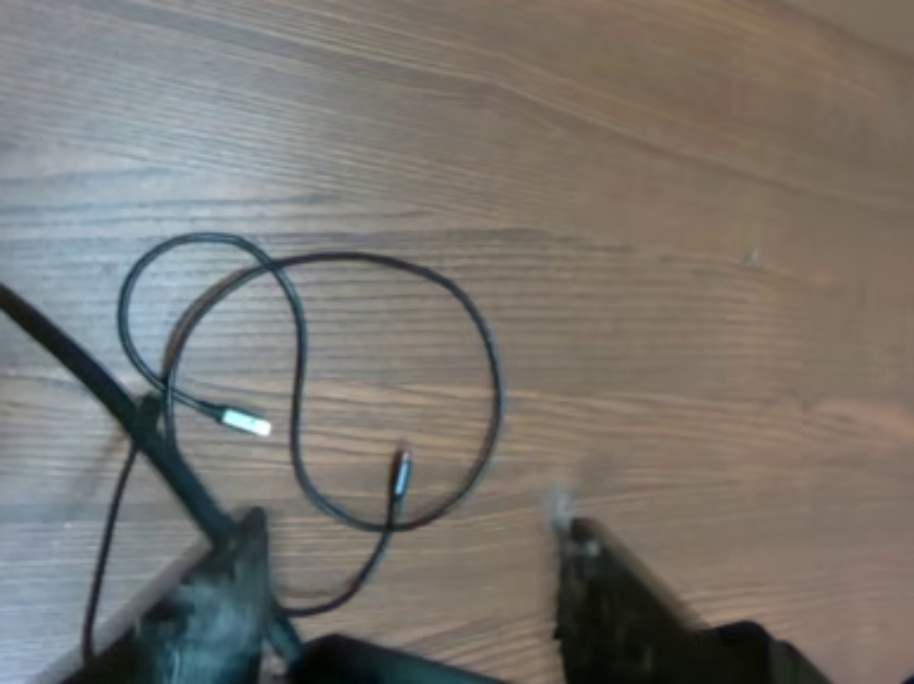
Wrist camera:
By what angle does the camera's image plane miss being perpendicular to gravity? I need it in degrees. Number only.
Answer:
32
